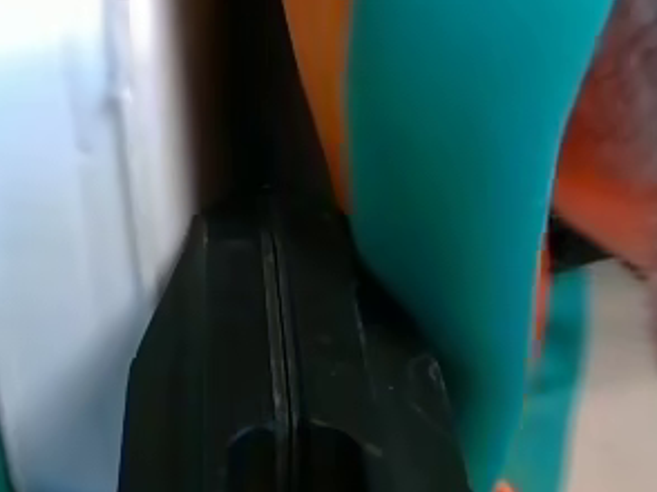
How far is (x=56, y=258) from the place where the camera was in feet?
0.278

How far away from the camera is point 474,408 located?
88 millimetres

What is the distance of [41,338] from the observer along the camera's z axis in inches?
3.39

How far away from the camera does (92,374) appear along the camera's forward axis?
8.8cm

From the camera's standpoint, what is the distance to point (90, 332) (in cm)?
8.7

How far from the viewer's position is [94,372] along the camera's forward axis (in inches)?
3.45
